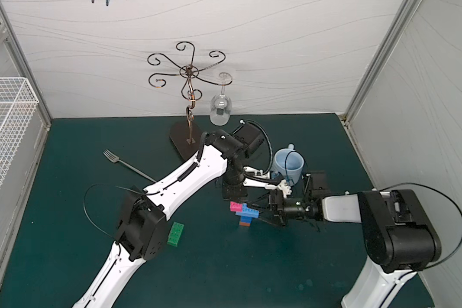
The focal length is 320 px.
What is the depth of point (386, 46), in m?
1.010
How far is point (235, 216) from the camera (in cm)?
92.2
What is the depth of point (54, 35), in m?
1.013
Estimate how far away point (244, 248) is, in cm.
94.8
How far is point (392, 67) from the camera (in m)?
1.035
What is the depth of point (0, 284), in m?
0.848
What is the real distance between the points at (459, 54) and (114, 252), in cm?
93.9
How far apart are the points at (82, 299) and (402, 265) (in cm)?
59.8
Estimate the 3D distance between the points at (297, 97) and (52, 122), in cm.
95.2
